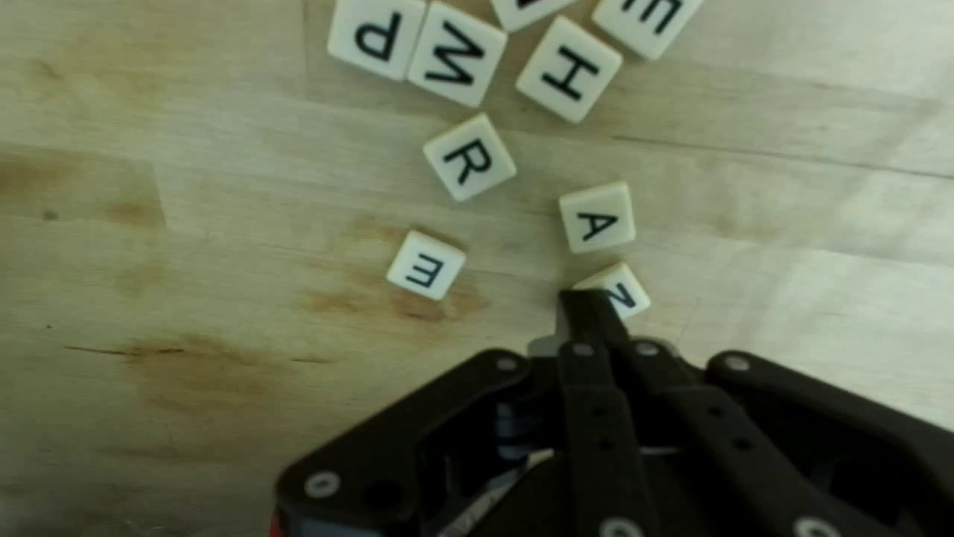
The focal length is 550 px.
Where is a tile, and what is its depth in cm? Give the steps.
Location: (598, 217)
Opposite edges: (563, 226), (632, 210)
Size in the image = √((632 − 563)² + (226 − 210)²) = 71 px
Actual size ≈ 1.9 cm
Depth = focal length × actual size / size in the image = 550 × 1.9 / 71 = 14.7 cm
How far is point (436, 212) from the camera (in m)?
0.16
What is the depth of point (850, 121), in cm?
14.0
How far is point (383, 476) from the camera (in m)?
0.09
